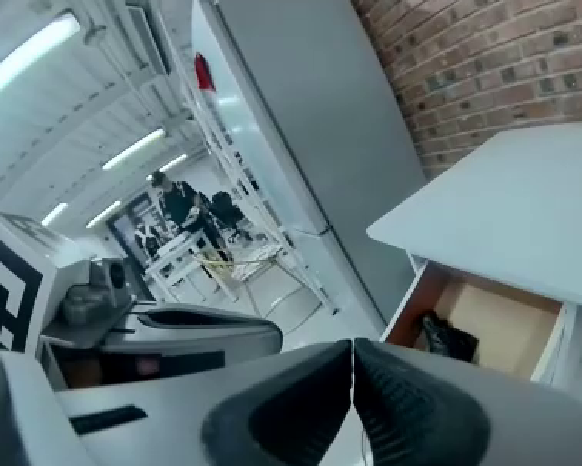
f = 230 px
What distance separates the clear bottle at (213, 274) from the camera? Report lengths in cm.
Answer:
not in view
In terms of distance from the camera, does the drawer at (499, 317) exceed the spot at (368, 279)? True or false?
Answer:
false
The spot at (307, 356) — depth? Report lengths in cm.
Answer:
8
